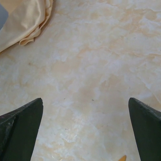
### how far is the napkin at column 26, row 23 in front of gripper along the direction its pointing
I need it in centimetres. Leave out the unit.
32.2

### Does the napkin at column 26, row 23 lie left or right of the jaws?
left

